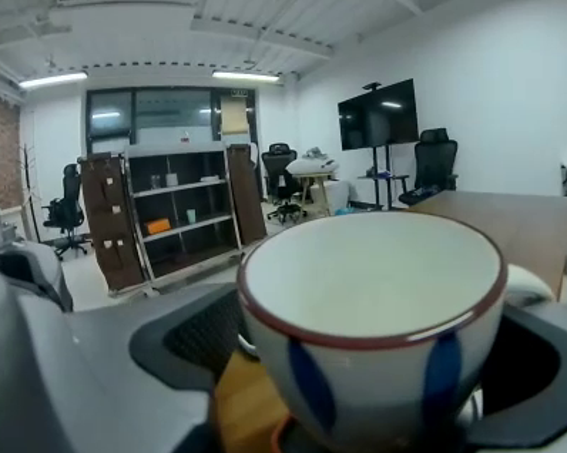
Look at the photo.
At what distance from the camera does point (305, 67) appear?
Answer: Looks like 3762 mm.
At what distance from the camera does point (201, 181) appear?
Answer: Looks like 1852 mm.
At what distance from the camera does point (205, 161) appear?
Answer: Looks like 2011 mm.
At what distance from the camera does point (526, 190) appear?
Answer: Looks like 1181 mm.
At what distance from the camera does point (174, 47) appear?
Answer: Looks like 2805 mm.
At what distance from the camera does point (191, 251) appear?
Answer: Looks like 2050 mm.
